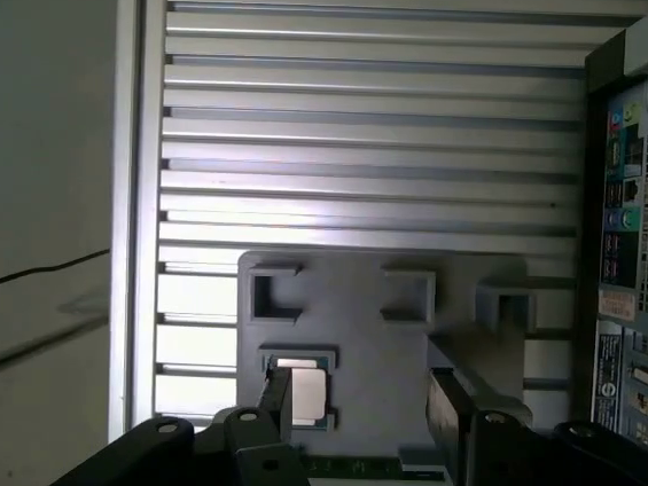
If I'm looking through this camera, how far away is the cpu near (304, 392)? Roughly is fine.
Answer: It's roughly 33 cm from the lens.
What distance separates the surface at (180, 296) from the camera? Roughly is fine.
Answer: Roughly 35 cm.
How far is the cpu near (304, 392) away from the surface at (131, 354)? Roughly is fine.
Answer: Around 14 cm.
What is the distance between the surface at (41, 275) and the surface at (180, 296), measured point to point? Roughly is fine.
Answer: The distance is about 107 cm.
what's the real distance the surface at (509, 5) to the surface at (371, 463)
Roughly is fine.
Answer: ~36 cm
Work out how far the surface at (359, 444) is from the camera's viewpoint. Roughly is fine.
Answer: The depth is 34 cm.
